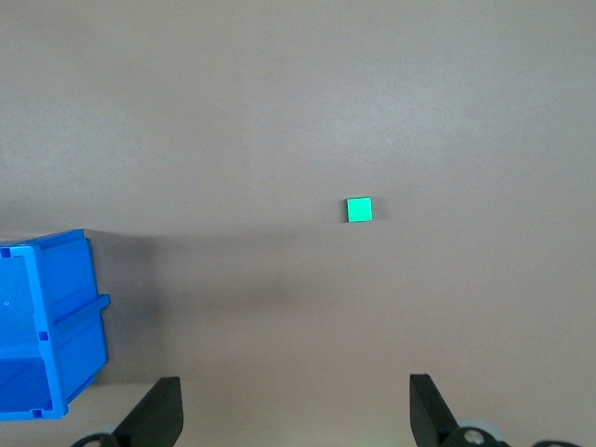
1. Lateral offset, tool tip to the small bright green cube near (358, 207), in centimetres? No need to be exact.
7 cm right
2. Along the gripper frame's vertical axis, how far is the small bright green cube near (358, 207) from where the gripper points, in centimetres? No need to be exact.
6 cm up
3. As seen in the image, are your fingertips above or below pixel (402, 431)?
above
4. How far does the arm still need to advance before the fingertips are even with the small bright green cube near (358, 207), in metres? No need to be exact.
approx. 0.44 m
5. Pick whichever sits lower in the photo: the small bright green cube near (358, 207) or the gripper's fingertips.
the gripper's fingertips
